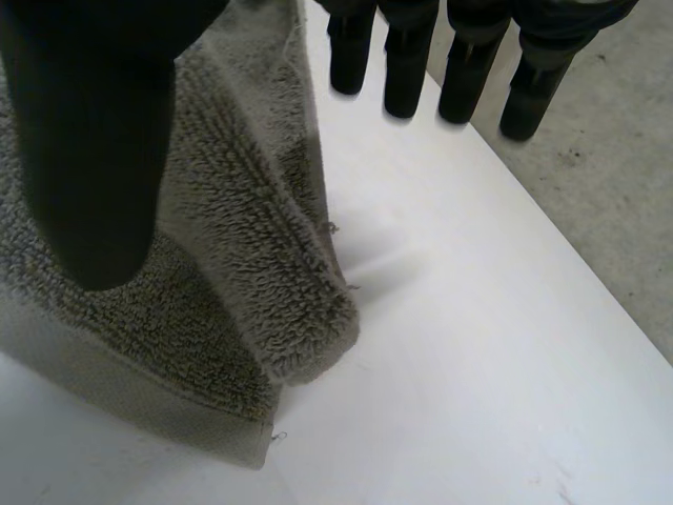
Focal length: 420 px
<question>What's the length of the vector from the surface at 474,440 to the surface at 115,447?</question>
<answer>~187 mm</answer>
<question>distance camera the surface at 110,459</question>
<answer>136 mm, roughly.</answer>
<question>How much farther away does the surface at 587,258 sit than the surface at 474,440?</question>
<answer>322 mm, approximately.</answer>
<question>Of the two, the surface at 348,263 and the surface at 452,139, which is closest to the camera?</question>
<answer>Going with the surface at 348,263.</answer>
